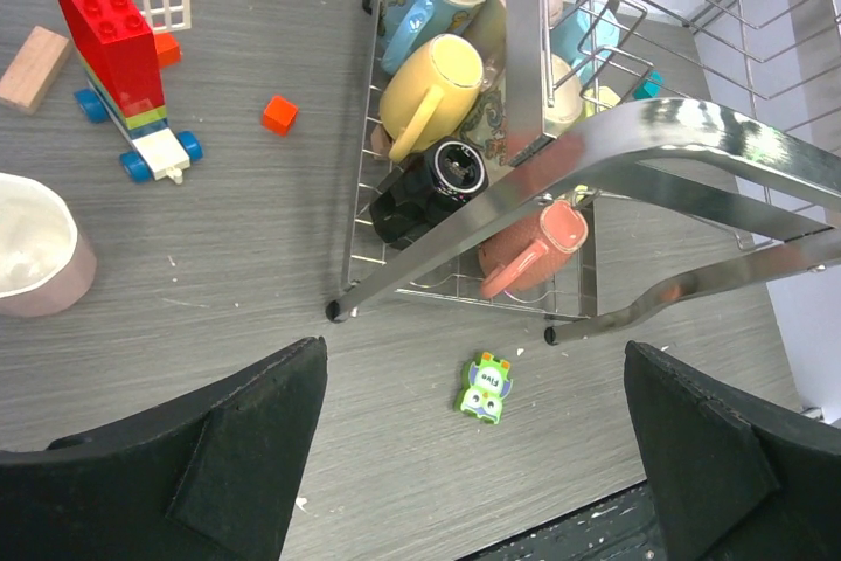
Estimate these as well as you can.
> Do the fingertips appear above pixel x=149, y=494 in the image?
Yes.
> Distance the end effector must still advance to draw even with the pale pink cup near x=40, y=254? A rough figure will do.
194 mm ahead.
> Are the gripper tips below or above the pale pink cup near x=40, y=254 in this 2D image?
In the 2D image, the gripper tips are below the pale pink cup near x=40, y=254.
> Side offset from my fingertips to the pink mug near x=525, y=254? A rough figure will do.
42 mm to the right.
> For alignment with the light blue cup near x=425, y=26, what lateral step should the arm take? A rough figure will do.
Approximately 51 mm to the left.
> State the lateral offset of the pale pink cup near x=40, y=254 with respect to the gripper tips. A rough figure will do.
Best guess: 353 mm to the left.
